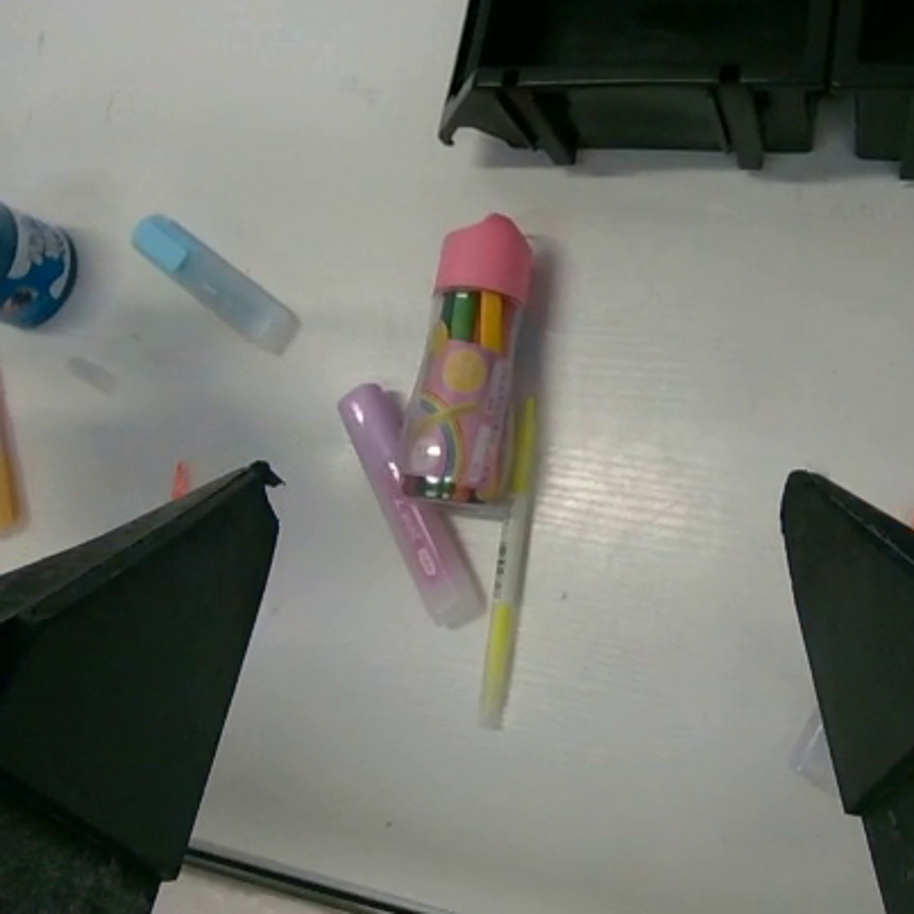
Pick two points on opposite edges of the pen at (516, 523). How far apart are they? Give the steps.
True size ≈ 14.4 cm
Edge pixels: (489, 726), (533, 398)
Size in the image = √((533 - 489)² + (726 - 398)²) = 331 px
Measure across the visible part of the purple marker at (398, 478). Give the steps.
True size ≈ 11.8 cm
Edge pixels: (358, 389), (463, 623)
Size in the image = √((463 - 358)² + (623 - 389)²) = 256 px
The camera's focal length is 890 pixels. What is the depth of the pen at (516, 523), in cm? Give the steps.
Distance from the camera = focal length · true size / size in the image = 890 · 14.4 / 331 = 38.7 cm
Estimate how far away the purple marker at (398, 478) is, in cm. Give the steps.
Distance from the camera = focal length · true size / size in the image = 890 · 11.8 / 256 = 41.0 cm
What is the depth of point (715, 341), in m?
0.390
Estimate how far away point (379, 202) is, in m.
0.459
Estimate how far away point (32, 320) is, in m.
0.506
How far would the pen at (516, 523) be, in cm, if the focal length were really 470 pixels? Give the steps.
Distance from the camera = focal length · true size / size in the image = 470 · 14.4 / 331 = 20.4 cm
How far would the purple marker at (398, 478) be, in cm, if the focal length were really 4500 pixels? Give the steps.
Distance from the camera = focal length · true size / size in the image = 4500 · 11.8 / 256 = 207.4 cm
